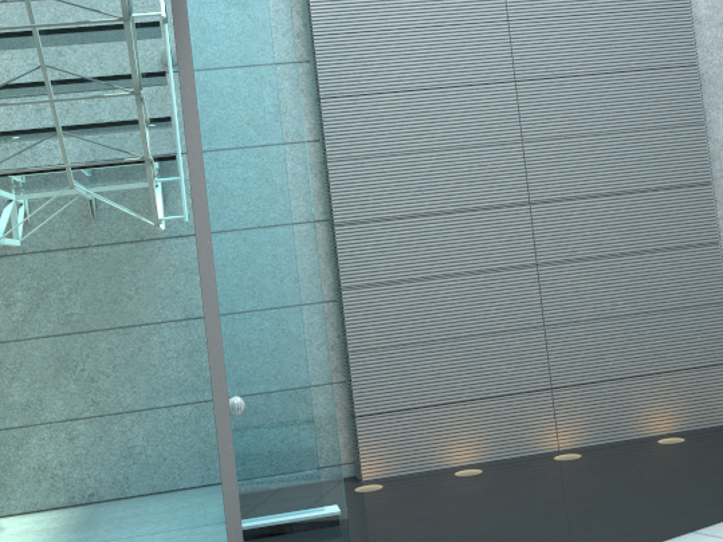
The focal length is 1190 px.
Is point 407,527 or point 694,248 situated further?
point 694,248

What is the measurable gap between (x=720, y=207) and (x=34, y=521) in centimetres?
376

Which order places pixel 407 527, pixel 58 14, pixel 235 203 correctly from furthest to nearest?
pixel 58 14 > pixel 407 527 > pixel 235 203

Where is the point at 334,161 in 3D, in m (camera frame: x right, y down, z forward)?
(-0.13, -0.53, 5.79)

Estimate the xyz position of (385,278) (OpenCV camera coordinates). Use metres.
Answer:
(0.12, 0.03, 5.83)

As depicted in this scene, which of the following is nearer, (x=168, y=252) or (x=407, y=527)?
(x=407, y=527)

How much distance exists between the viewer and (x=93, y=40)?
4431 mm

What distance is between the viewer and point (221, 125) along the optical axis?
4017mm

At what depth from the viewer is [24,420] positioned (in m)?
5.77

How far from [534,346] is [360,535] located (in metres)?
1.60

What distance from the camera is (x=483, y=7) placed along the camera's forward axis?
5.89 m

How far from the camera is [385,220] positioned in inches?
230

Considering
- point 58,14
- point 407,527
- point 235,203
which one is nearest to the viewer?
point 235,203

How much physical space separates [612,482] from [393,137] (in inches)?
76.7

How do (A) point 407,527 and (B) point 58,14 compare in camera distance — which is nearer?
(A) point 407,527

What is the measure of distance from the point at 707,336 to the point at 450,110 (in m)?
1.76

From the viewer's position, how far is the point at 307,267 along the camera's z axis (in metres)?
4.06

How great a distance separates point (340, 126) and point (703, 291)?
2.05 metres

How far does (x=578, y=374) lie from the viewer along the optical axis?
5953 millimetres

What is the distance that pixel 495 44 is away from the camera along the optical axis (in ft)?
19.3

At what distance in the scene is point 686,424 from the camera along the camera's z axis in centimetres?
604

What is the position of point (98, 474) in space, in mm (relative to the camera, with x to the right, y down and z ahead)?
(-1240, 956, 5816)

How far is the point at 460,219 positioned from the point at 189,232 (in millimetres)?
1329
